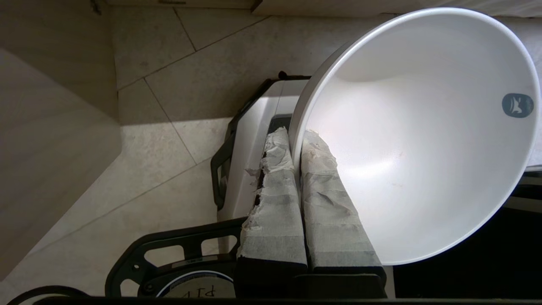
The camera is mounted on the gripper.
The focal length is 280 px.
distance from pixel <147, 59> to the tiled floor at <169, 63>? 0.062 metres
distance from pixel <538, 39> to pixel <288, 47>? 1.158 metres
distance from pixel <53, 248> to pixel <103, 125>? 0.544 metres
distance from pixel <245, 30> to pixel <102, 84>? 0.459 metres
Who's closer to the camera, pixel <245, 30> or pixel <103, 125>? pixel <103, 125>
